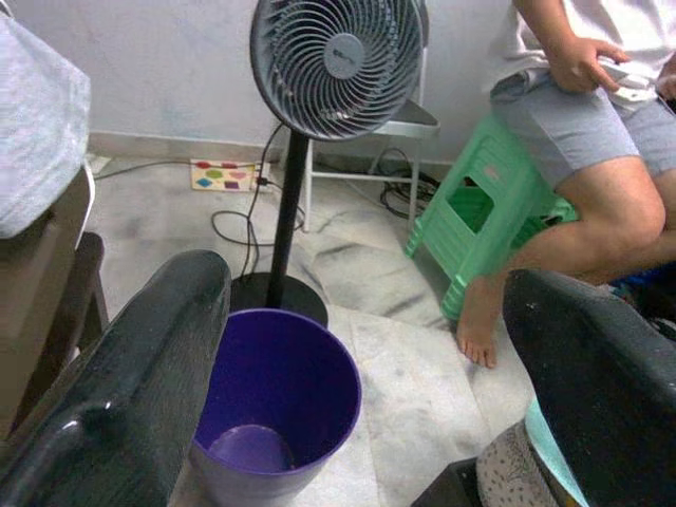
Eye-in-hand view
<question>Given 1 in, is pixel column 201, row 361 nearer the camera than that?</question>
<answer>No.</answer>
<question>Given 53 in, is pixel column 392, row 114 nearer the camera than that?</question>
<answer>Yes.</answer>
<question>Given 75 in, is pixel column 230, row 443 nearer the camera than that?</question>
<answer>Yes.</answer>
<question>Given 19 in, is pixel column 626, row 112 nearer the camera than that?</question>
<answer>No.</answer>
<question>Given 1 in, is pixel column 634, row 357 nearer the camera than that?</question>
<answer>No.</answer>
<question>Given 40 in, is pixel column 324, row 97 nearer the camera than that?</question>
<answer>Yes.</answer>
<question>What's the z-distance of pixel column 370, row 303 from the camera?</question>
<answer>Its depth is about 47.4 in.</answer>
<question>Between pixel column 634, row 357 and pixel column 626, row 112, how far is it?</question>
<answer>The distance is about 44.6 in.</answer>
